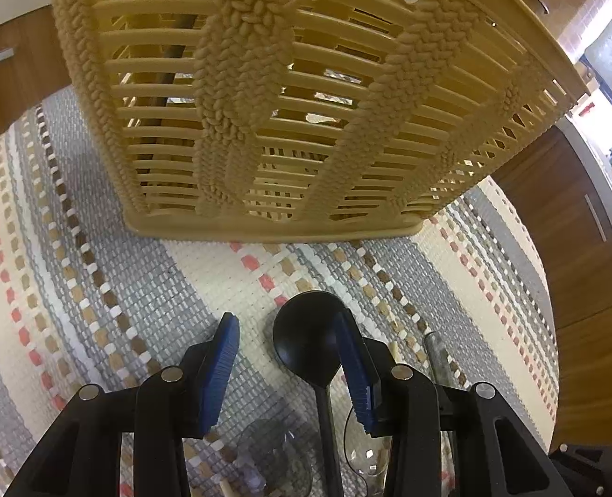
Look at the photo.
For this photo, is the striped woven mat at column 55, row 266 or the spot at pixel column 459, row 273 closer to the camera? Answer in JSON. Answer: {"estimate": "striped woven mat at column 55, row 266"}
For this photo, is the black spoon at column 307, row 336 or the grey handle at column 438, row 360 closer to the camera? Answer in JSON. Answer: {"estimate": "black spoon"}
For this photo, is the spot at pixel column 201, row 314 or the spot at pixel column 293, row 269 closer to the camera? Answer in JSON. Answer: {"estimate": "spot at pixel column 201, row 314"}
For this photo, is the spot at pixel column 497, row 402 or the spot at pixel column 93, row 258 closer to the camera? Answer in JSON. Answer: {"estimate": "spot at pixel column 497, row 402"}
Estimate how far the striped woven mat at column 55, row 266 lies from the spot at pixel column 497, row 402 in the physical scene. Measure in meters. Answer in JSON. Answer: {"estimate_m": 0.184}
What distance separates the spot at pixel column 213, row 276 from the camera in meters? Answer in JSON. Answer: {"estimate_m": 0.127}
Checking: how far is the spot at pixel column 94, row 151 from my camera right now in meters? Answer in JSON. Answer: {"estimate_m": 0.128}
